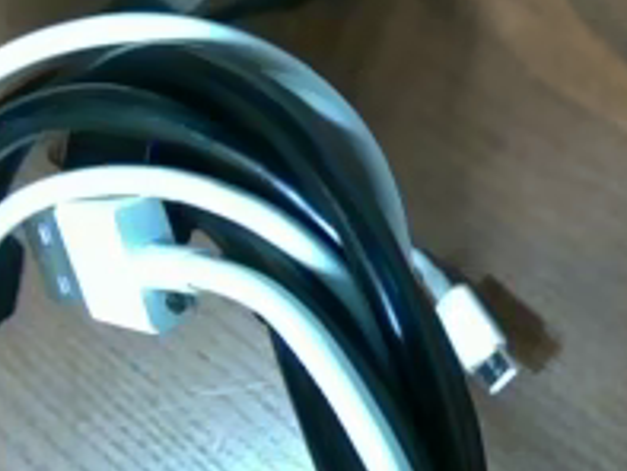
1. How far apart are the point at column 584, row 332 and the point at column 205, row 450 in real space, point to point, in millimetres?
93 mm
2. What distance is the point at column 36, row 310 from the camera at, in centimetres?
26.8 cm
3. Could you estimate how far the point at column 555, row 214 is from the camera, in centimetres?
22.1 cm
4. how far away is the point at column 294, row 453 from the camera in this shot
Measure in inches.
9.4 in
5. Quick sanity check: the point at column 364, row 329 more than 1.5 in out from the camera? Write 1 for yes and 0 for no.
1
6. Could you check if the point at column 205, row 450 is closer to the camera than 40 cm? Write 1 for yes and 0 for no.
1
